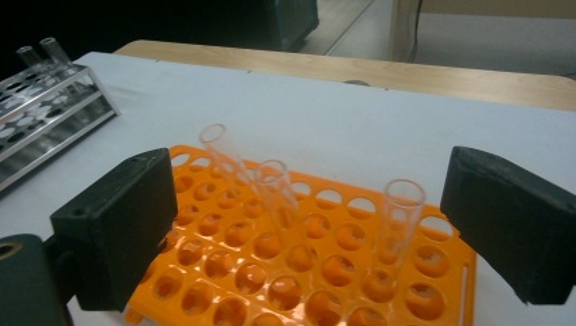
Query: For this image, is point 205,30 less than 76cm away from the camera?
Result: no
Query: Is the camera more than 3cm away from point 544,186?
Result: yes
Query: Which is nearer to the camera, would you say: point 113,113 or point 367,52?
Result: Point 113,113 is nearer.
